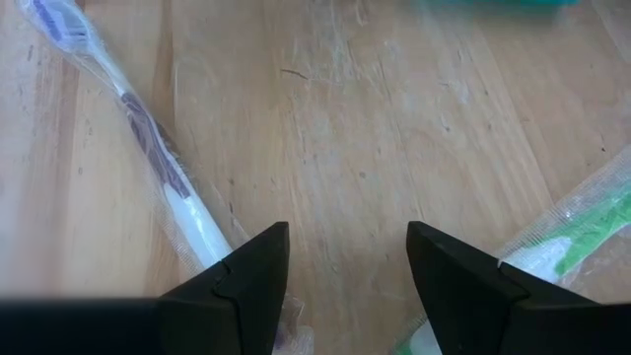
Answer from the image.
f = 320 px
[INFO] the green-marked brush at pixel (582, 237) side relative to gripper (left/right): Right
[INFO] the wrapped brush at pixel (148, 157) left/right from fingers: Left: 81 millimeters
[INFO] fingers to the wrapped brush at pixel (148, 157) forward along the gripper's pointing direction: 31 millimeters
